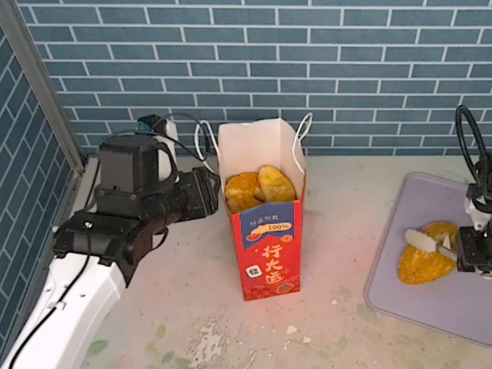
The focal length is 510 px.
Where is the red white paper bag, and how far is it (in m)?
(260, 165), 1.021 m
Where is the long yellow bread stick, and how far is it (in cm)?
(272, 186), 98.7 cm
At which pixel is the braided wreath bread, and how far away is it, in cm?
(240, 196), 97.1 cm
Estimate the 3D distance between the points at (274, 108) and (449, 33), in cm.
40.7
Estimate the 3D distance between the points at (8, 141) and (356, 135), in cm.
74.4
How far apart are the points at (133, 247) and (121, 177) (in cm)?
8.2
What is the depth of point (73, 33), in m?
1.037
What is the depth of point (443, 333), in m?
0.951
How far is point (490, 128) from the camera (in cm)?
121.7
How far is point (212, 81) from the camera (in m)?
1.121
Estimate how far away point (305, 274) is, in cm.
104.0
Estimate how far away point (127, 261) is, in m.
0.545
